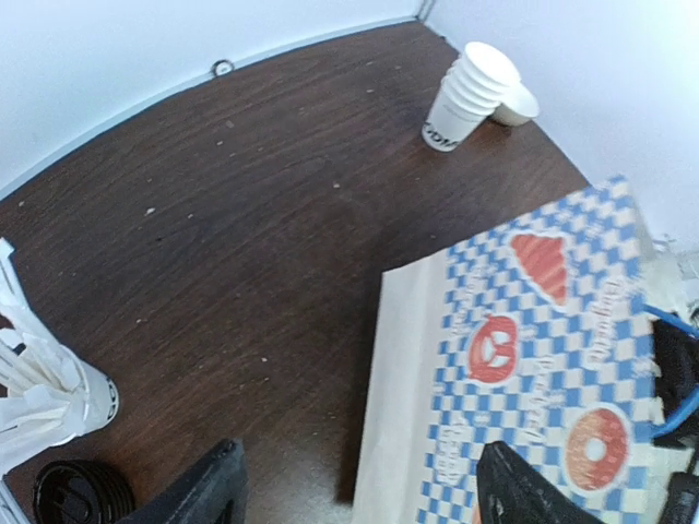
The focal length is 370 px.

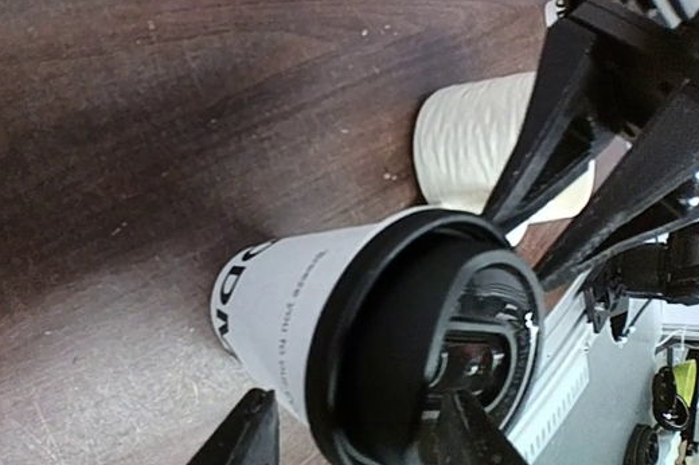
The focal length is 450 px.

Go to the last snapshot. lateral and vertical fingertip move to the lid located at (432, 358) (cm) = 1.6 to the right; 1.0 up
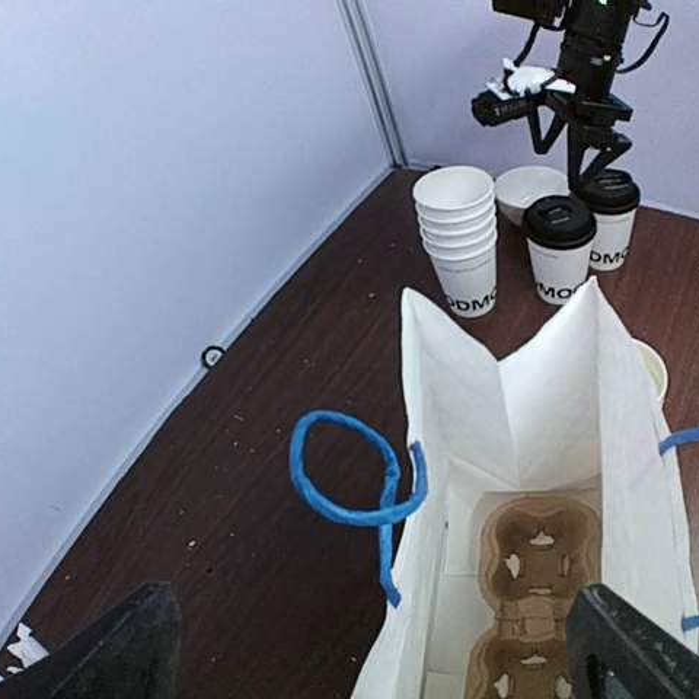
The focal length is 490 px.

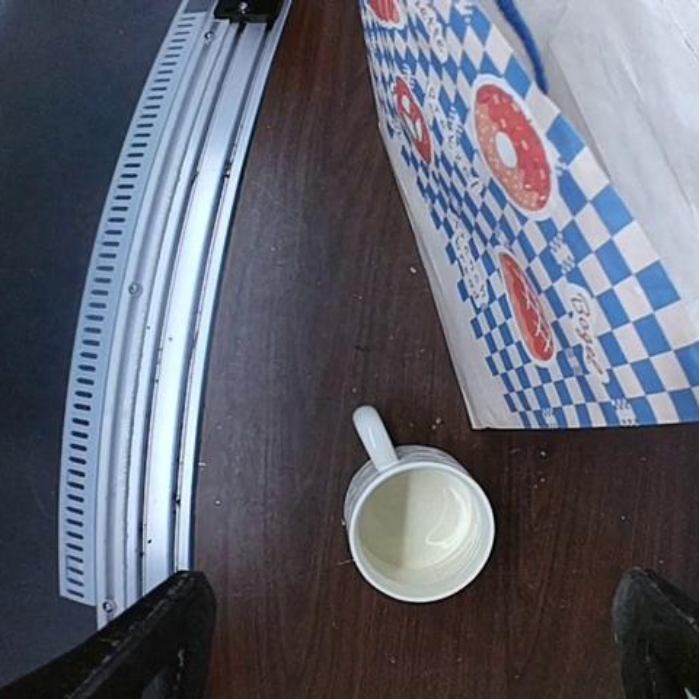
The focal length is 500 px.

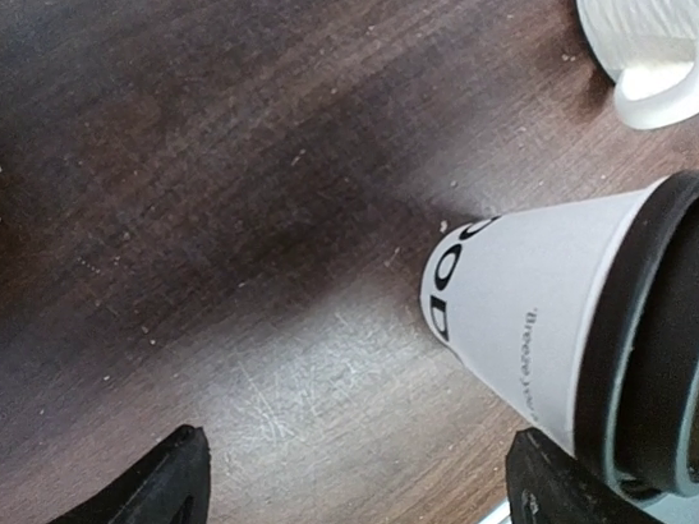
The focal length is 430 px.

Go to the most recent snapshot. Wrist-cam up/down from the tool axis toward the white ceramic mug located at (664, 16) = up
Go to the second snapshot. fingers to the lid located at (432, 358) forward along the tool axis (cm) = 0.8
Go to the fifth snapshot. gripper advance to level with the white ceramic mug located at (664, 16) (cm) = 12.2
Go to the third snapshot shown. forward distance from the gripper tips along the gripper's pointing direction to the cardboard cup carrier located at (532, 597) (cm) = 20.5
